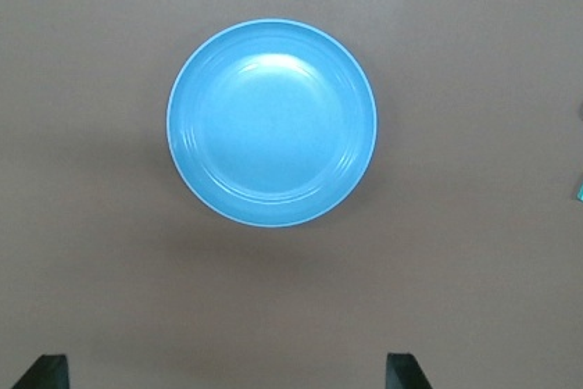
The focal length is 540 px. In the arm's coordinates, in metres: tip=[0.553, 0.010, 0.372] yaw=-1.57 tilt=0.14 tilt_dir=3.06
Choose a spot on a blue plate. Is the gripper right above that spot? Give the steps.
Blue plate: at (269, 122)
Spot straight below the gripper: (255, 138)
Offset right in the image ≈ 0.014 m
Offset up in the image ≈ 0.015 m
Image right, in the arm's axes = (cos(yaw), sin(yaw)) = (cos(-1.57), sin(-1.57)) = (0.001, -1.000)
Image up, in the arm's axes = (-sin(yaw), cos(yaw)) = (1.000, 0.001)
Move = offset right × image right + offset up × image up = 0.014 × (0.001, -1.000) + 0.015 × (1.000, 0.001) = (0.015, -0.014) m
New position = tip + move = (0.553, 0.010) + (0.015, -0.014) = (0.568, -0.004) m
Distance to move = √(0.015² + (-0.014)²) = 0.021 m
Lined up (within 0.02 m)? 0.021 ≥ 0.02, so no
